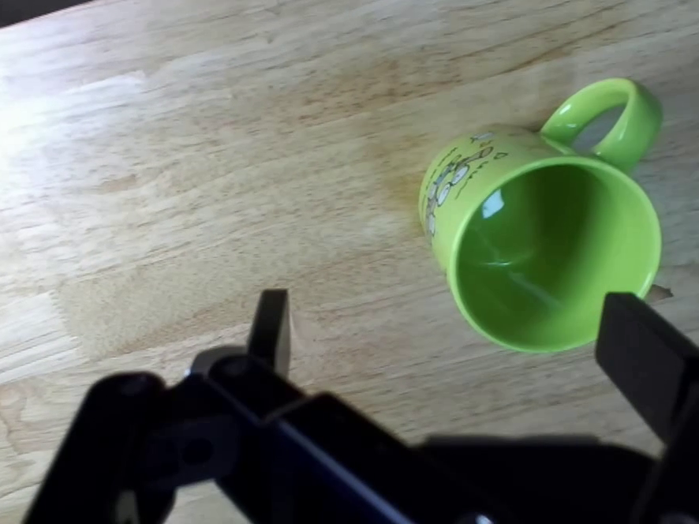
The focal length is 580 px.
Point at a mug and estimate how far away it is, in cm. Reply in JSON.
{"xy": [537, 213], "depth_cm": 31.7}
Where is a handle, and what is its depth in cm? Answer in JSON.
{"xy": [629, 140], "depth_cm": 23.3}
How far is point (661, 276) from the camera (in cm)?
34.1
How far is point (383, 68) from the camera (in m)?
0.300
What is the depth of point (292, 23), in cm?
29.2
